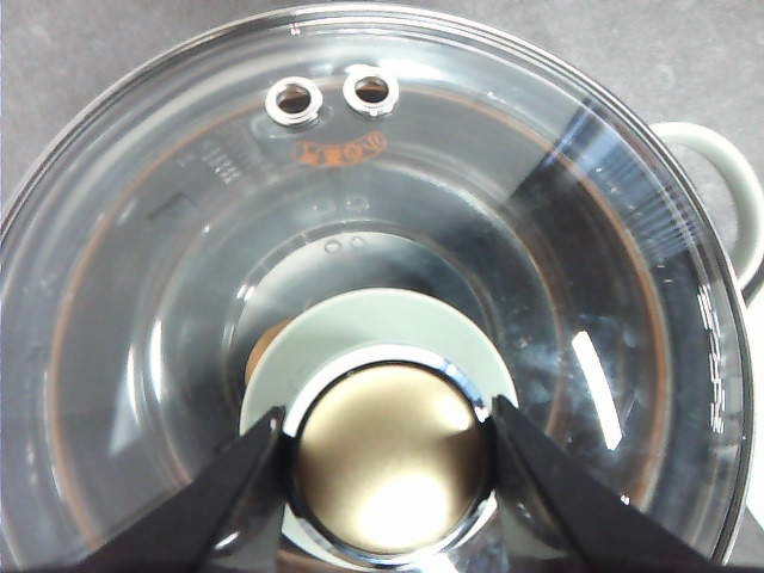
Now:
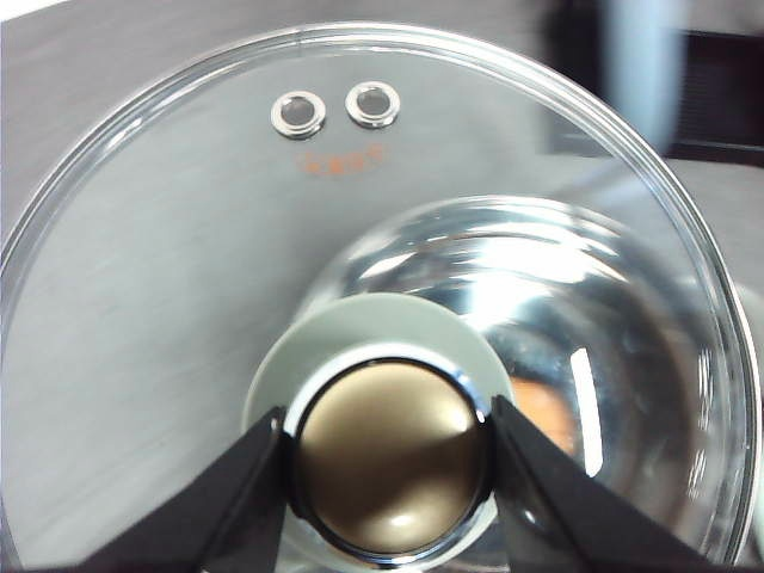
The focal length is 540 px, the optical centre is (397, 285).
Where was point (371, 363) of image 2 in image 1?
moved
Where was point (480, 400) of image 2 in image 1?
moved
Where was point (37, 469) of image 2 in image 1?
out of view
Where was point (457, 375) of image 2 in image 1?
moved
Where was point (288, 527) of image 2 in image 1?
moved
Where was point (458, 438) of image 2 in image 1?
moved
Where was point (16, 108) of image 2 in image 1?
out of view
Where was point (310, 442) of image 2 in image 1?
moved
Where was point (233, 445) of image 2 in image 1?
on the gripper
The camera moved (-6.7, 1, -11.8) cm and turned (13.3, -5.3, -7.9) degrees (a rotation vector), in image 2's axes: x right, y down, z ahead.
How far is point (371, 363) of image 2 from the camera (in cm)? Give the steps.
In image 1: it moved, so can't triangulate
Depth ≈ 11.3 cm
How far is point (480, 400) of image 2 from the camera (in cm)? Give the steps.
In image 1: it moved, so can't triangulate
Depth ≈ 11.5 cm
